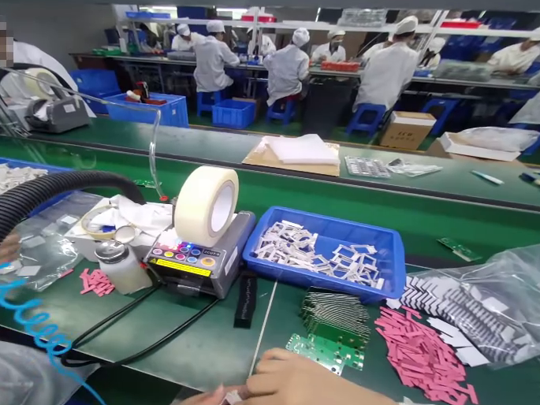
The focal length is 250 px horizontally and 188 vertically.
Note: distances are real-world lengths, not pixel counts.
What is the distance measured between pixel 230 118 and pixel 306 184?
291.0 cm

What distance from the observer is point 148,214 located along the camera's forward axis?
15.49 inches

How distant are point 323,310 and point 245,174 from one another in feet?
1.639

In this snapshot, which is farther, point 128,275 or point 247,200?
point 247,200

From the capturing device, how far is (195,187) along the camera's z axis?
0.259 m

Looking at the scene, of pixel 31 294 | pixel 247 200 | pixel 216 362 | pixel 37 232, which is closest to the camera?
pixel 216 362

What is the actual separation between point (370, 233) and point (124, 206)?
461 mm

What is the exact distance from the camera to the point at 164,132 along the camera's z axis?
110.6 cm

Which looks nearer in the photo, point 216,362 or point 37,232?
point 216,362

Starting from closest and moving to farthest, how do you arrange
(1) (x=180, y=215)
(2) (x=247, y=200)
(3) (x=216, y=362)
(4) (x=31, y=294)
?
(1) (x=180, y=215)
(3) (x=216, y=362)
(4) (x=31, y=294)
(2) (x=247, y=200)

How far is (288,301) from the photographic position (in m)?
0.392

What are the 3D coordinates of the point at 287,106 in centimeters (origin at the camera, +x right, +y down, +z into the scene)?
(19.6, -167.3, 364.7)

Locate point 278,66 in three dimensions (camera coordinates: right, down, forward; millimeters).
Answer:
(62, -2035, 3176)

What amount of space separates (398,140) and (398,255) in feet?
10.458

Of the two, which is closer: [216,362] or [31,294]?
[216,362]

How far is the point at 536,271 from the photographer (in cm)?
44.9

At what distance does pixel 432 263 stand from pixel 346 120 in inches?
133.16

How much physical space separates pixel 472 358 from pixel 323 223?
33.8 cm

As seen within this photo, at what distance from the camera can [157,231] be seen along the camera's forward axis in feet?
1.230

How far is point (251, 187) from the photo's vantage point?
716 mm

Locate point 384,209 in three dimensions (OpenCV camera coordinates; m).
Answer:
(0.324, 0.032, 0.776)

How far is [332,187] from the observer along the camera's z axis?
74.9 centimetres

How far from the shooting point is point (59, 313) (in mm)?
320
